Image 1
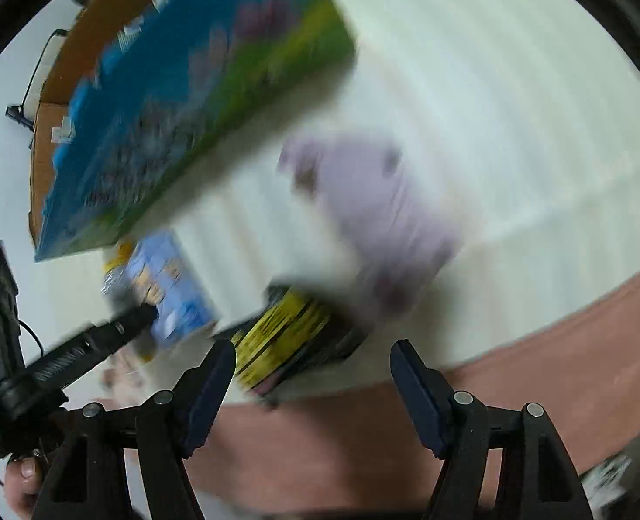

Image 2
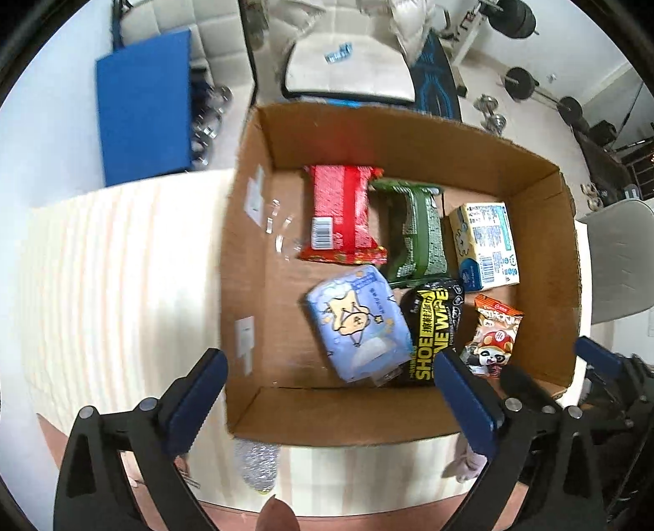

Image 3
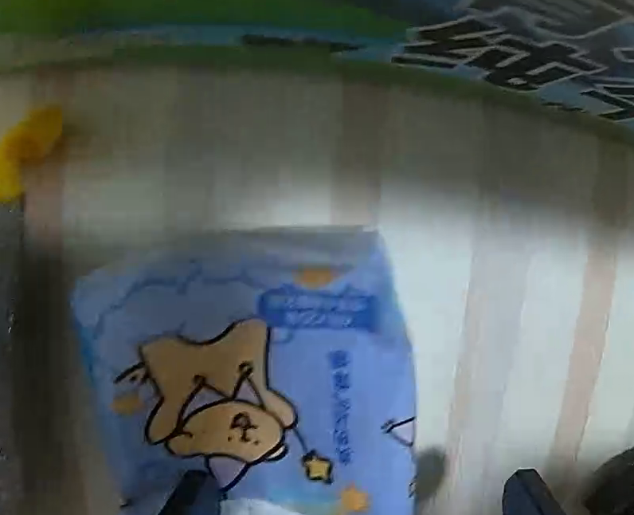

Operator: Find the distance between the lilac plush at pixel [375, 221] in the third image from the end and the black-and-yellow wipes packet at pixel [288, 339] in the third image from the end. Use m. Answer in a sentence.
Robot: The segment joining the lilac plush at pixel [375, 221] in the third image from the end and the black-and-yellow wipes packet at pixel [288, 339] in the third image from the end has a length of 0.092 meters.
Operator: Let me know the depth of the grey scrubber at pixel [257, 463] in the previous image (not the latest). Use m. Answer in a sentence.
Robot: Judging by eye, the grey scrubber at pixel [257, 463] in the previous image (not the latest) is 0.198 meters from the camera.
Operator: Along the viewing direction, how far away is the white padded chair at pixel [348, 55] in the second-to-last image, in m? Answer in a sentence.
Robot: The camera is separated from the white padded chair at pixel [348, 55] in the second-to-last image by 0.597 meters.
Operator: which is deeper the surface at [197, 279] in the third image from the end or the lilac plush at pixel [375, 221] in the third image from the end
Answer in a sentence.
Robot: Seen from the camera, of the surface at [197, 279] in the third image from the end and the lilac plush at pixel [375, 221] in the third image from the end the further one is the surface at [197, 279] in the third image from the end.
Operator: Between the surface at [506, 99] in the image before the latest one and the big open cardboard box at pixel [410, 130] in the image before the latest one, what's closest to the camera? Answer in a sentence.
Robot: Out of the surface at [506, 99] in the image before the latest one and the big open cardboard box at pixel [410, 130] in the image before the latest one, closest to the camera is the big open cardboard box at pixel [410, 130] in the image before the latest one.
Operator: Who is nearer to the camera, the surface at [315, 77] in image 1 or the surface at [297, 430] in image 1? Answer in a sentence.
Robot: Between the surface at [315, 77] in image 1 and the surface at [297, 430] in image 1, the lens is nearest to the surface at [315, 77] in image 1.
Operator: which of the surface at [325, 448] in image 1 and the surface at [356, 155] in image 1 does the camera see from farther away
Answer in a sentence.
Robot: Measured from the camera, the farther of the surface at [325, 448] in image 1 and the surface at [356, 155] in image 1 is the surface at [325, 448] in image 1.
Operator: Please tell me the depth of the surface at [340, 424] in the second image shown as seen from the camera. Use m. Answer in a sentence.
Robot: The distance between the lens and the surface at [340, 424] in the second image shown is 0.151 meters.
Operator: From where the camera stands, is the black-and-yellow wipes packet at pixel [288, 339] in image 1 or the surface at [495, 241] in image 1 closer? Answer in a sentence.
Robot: Looking at the black-and-yellow wipes packet at pixel [288, 339] in image 1 and the surface at [495, 241] in image 1, what sits nearer the lens is the surface at [495, 241] in image 1.
